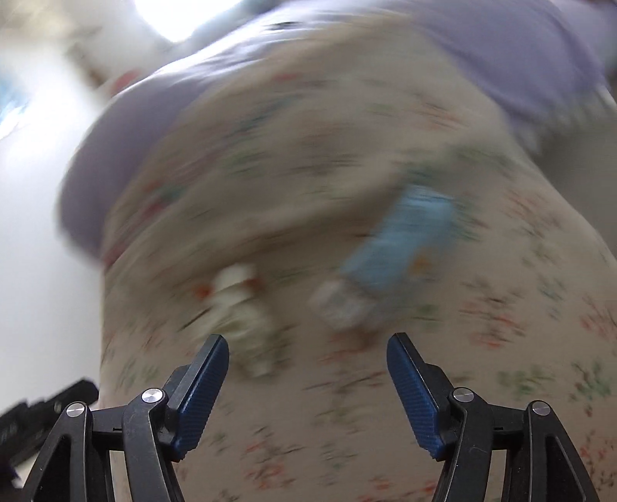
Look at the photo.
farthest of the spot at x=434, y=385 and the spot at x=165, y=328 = The spot at x=165, y=328.
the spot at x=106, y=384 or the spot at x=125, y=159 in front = The spot at x=125, y=159.
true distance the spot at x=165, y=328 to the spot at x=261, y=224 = 16 cm.
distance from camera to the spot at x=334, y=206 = 21 cm.
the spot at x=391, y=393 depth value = 16 cm.
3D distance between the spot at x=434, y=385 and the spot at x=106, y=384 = 37 cm.
